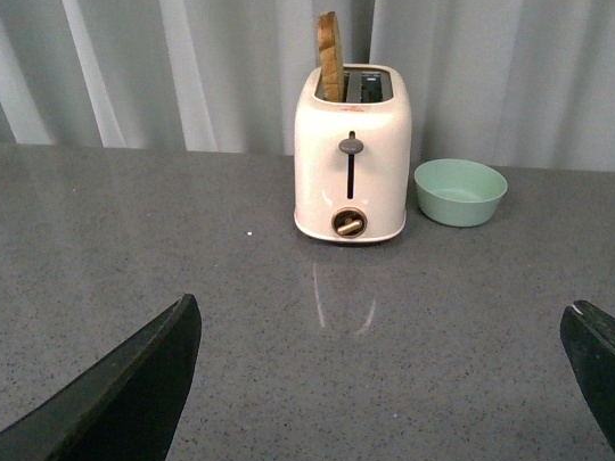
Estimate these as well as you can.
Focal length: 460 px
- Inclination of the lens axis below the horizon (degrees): 32°
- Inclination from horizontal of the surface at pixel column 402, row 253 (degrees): 0°
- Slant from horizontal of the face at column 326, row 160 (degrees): 89°
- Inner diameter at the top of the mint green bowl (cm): 12.1 cm
